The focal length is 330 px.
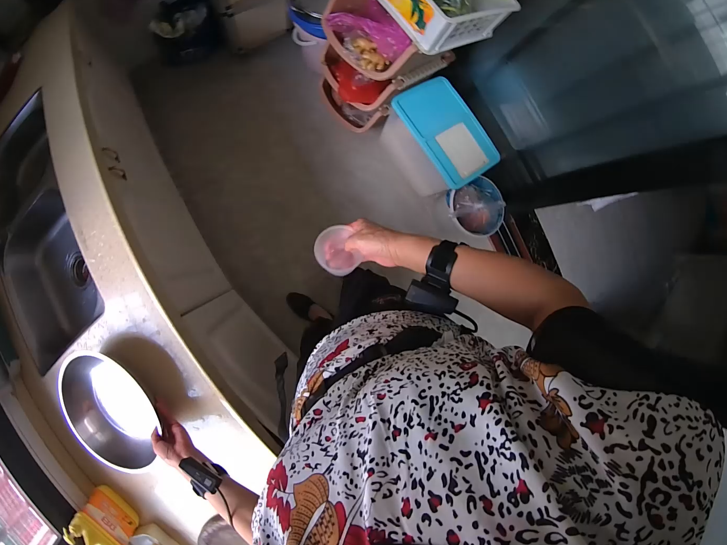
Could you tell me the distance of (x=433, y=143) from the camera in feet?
3.401

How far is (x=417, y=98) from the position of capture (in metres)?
1.028

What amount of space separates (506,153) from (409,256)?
0.990m

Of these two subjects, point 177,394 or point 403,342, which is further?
point 177,394

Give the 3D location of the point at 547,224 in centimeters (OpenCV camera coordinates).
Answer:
(100.7, -26.7, 155.9)

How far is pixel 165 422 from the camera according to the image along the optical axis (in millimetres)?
510

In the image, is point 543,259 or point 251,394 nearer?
point 251,394

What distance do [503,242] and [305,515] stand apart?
4.849ft

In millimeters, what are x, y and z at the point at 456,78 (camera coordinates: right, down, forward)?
(355, -751, 1054)

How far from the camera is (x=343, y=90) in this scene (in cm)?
93.0

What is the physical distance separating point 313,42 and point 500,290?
1.171m

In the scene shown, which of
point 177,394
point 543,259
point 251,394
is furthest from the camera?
point 543,259

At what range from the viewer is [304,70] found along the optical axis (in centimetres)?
127.5

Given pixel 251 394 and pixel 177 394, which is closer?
pixel 177 394

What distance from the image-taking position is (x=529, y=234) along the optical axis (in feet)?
5.010

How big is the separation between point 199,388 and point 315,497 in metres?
0.451

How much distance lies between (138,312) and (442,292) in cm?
56.9

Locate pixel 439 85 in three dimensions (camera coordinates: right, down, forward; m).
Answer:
(0.276, -0.691, 1.030)

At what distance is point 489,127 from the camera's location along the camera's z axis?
113.6cm

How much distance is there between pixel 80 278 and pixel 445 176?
1.242 metres

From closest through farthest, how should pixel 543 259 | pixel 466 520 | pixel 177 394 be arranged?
pixel 466 520 < pixel 177 394 < pixel 543 259

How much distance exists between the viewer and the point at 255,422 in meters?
0.598

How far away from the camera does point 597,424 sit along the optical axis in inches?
4.48
